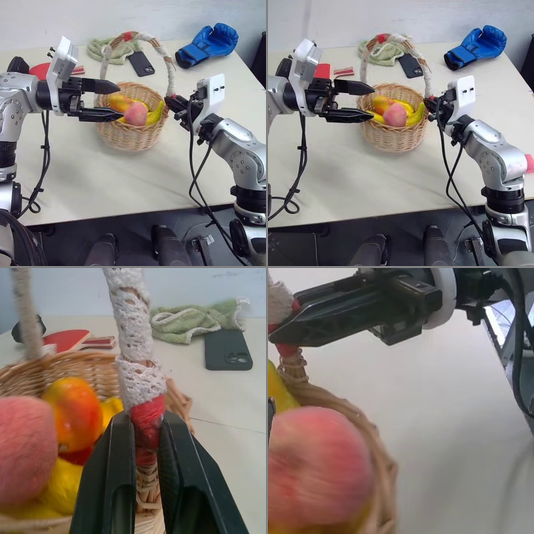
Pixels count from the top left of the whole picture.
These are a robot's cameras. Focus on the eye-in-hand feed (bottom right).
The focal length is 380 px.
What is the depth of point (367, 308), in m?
0.219
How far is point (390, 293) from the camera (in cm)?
22.5
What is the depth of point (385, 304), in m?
0.224
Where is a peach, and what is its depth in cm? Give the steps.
Location: (313, 465)
Edge pixels: (311, 525), (330, 408)
Apparent span = √((330 − 311)² + (525 − 408)²) = 119 px
Real span ≈ 5.9 cm
Distance = focal length × real span / apparent span = 380 × 5.9 / 119 = 18.8 cm
